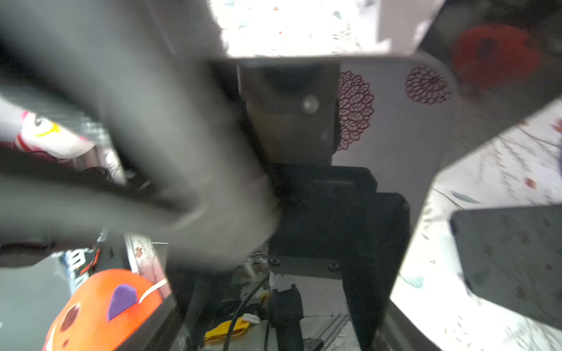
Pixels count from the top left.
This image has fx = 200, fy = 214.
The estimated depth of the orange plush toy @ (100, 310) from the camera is 20.7 cm.
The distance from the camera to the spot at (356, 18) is 28.0 cm.
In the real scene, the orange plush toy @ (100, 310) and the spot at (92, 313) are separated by 0.7 cm, point to point.
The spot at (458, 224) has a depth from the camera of 18.5 cm.
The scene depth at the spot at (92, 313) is 20.5 cm.
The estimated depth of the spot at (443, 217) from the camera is 21.0 cm.
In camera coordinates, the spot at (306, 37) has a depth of 29.9 cm.
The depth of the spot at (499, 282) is 15.2 cm.
